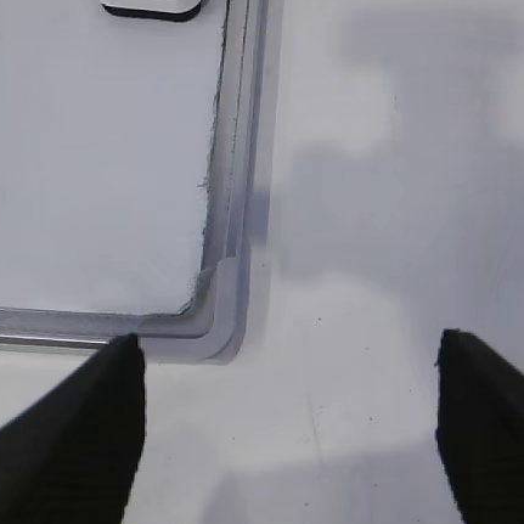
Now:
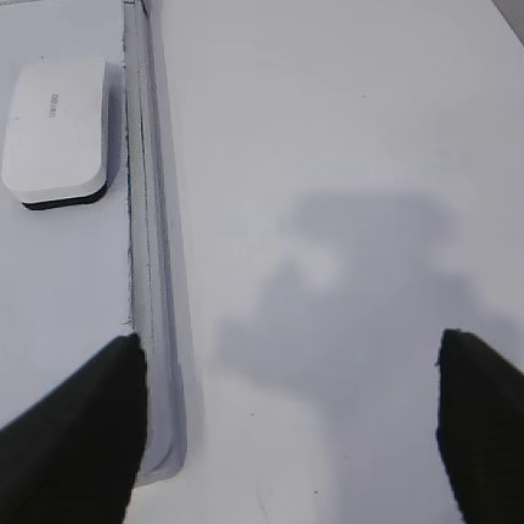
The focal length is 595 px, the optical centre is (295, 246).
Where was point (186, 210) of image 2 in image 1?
[288, 57]
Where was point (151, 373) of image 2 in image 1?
[220, 250]
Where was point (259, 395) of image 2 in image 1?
[331, 299]
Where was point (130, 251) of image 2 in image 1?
[217, 97]
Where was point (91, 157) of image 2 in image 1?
out of view
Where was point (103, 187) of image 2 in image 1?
[198, 6]
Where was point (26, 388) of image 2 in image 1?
[85, 230]
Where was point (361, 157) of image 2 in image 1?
[512, 33]
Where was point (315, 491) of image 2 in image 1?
[370, 416]
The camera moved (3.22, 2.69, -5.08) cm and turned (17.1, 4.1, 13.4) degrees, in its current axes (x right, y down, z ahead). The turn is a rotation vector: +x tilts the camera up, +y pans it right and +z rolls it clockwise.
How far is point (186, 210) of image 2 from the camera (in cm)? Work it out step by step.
In image 1: (288, 57)
Lens distortion: small
Corrected for the turn = (288, 57) rotated by (-17.1, -4.1, -13.4) degrees = (225, 250)
Shift in y = 250 − 210 = 40 px
Pixels from centre = 250 − 246 = 4 px
Depth = (focal length × move down − pixels from centre × move ahead) / shift = (595 × 2.69 − 4 × (-5.08)) / 40 = (1600.55 − (-20.32)) / 40 = 1620.87 / 40 = 40.5 cm
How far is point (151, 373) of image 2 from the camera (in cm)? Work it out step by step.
In image 1: (220, 250)
Lens distortion: small
Corrected for the turn = (220, 250) rotated by (-17.1, -4.1, -13.4) degrees = (196, 457)
Shift in y = 457 − 373 = 84 px
Pixels from centre = 457 − 246 = 211 px
Depth = (focal length × move down − pixels from centre × move ahead) / shift = (595 × 2.69 − 211 × (-5.08)) / 84 = (1600.55 − (-1071.88)) / 84 = 2672.43 / 84 = 31.8 cm
